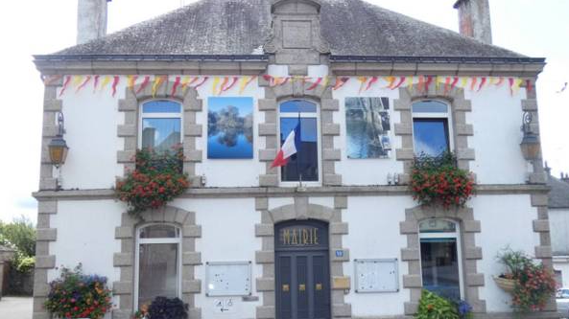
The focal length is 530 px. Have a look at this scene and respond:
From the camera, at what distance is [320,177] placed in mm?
10646

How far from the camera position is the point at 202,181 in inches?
403

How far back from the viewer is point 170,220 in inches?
396

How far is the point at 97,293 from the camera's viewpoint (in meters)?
9.44

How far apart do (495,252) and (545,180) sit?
1.90 m

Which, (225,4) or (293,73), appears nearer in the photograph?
(293,73)

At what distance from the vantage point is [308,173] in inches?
422

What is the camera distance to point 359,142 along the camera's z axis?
35.2 ft

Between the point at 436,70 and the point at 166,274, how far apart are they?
6892 millimetres

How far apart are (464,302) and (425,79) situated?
180 inches

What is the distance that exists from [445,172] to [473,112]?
1616mm

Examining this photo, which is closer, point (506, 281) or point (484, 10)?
point (506, 281)

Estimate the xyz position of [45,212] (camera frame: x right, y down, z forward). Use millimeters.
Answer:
(-4510, 996, 9958)

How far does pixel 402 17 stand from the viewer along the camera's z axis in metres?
13.3

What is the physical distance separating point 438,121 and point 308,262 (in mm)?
4085

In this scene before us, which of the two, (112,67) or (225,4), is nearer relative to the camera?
(112,67)

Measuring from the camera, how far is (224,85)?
1072 cm

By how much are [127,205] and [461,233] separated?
21.8 feet

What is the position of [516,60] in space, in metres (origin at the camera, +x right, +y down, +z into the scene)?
(4.94, -2.10, 11.20)

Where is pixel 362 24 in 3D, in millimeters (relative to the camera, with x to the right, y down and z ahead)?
(1876, -3266, 12714)

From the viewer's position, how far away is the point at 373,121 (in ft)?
35.6
